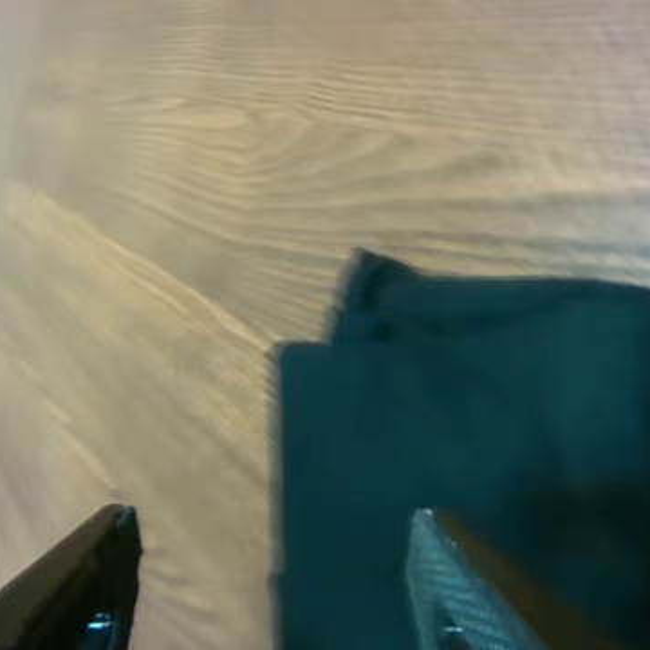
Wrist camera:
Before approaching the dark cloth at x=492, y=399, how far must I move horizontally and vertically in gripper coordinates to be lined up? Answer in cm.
right: 8.3, down: 4.8
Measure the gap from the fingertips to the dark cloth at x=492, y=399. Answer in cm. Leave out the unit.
15.3
